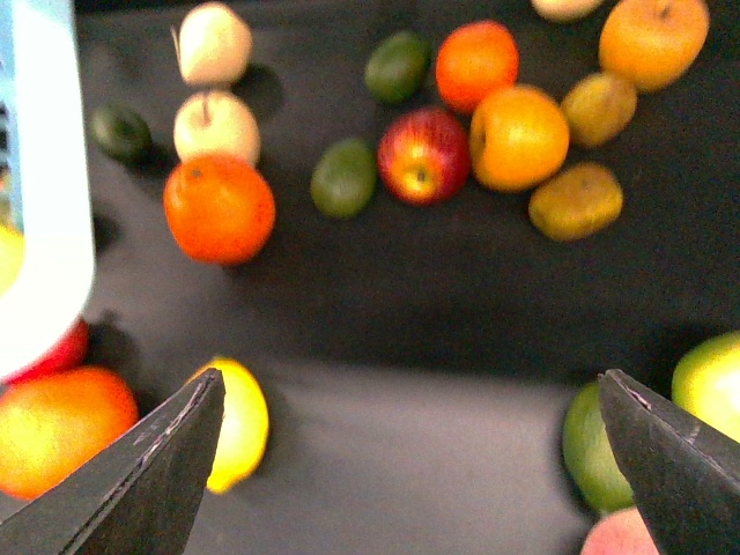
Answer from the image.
Query: Pushing the lemon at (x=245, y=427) leftward: does that bring it nearer the image centre?
a. no b. yes
Result: a. no
Query: Scanning upward from the bottom edge of the image, which of the lemon or the orange at (x=479, y=54) do you hit last?
a. the orange b. the lemon
Result: a. the orange
Query: Suppose a grasp at the current spot misses the orange at (x=479, y=54). Seen from the camera, which side of the orange at (x=479, y=54) did the empty grasp land on, right or left?
a. left b. right
Result: a. left
Query: If someone pokes the left side of the orange at (x=479, y=54) from the camera's perspective, does it slide closer or farther with respect to the lemon?
a. closer b. farther
Result: b. farther
